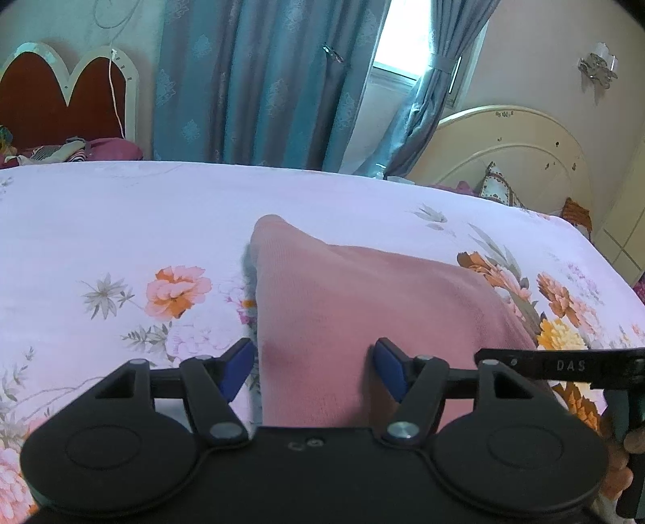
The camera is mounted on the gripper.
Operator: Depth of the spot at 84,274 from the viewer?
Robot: 21.2 cm
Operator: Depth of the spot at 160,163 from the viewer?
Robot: 39.9 cm
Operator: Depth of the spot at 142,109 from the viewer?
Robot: 99.3 cm
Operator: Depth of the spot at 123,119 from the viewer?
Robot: 97.5 cm
